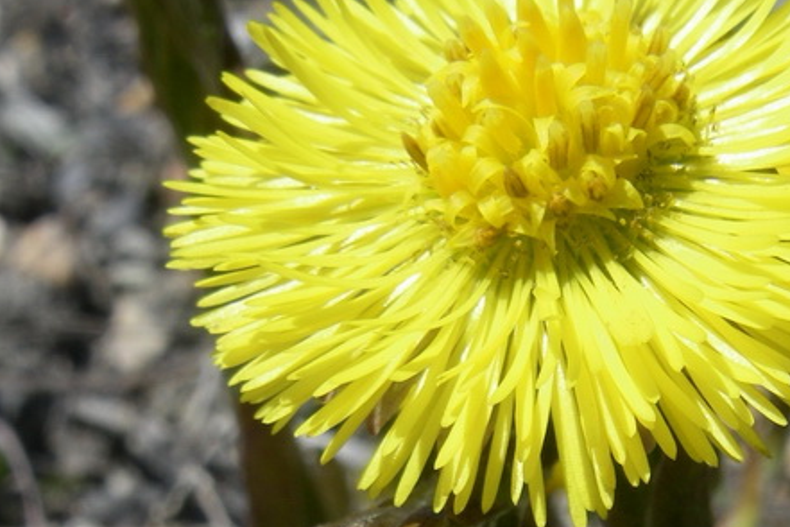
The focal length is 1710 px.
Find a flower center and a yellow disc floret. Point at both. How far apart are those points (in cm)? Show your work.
Flower center: at (549, 119), depth ≈ 6.7 cm
Yellow disc floret: at (558, 198), depth ≈ 6.6 cm
Difference in the image plane ≈ 0.3 cm
Depth difference = 6.7 - 6.6 = 0.1 cm
Straight-line distance = √(difference in the image plane² + depth difference²) = √(0.3² + 0.1²) = 0.3 cm
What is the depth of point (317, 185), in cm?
6.8
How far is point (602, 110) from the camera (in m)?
0.066
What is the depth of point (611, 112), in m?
0.066
